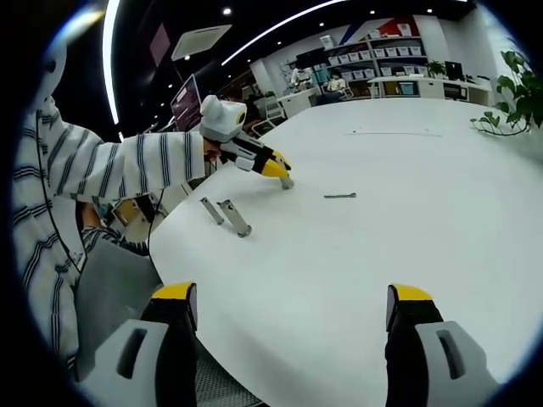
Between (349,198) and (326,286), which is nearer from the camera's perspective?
(326,286)

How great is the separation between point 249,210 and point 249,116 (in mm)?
2250

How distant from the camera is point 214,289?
22.3cm

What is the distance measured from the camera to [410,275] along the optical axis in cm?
14.0

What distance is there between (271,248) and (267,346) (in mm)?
134

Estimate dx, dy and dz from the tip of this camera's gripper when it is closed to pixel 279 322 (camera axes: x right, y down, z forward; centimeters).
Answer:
(-0.8, 5.7, 3.4)

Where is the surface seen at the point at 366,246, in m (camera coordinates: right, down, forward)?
(0.096, 0.045, 0.191)

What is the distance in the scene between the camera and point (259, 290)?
20.0 cm

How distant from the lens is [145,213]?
2931 mm

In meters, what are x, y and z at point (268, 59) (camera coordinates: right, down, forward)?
(-0.493, -4.941, 4.505)

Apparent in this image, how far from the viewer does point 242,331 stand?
0.531 feet

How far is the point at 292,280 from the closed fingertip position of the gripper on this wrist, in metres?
0.074

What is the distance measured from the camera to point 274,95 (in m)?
3.465

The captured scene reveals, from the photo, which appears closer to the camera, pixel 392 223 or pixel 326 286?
pixel 326 286

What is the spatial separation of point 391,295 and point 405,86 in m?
5.074

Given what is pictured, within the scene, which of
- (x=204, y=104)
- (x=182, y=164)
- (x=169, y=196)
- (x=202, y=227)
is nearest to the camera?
(x=204, y=104)

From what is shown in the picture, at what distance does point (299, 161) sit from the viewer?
1.422ft

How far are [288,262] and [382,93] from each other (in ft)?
16.613

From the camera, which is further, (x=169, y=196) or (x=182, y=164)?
(x=169, y=196)

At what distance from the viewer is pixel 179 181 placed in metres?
0.287

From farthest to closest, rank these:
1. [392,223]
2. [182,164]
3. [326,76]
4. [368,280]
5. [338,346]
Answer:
1. [326,76]
2. [182,164]
3. [392,223]
4. [368,280]
5. [338,346]

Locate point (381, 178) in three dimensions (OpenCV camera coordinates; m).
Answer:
(0.166, -0.049, 0.271)

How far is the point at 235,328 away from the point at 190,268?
159mm

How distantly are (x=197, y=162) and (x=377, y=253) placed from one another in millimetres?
314

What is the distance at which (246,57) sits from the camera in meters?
4.294

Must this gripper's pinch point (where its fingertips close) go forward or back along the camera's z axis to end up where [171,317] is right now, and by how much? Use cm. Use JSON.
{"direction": "back", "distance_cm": 6.3}

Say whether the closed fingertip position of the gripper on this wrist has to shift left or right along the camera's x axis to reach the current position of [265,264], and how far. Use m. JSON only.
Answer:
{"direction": "left", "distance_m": 0.027}
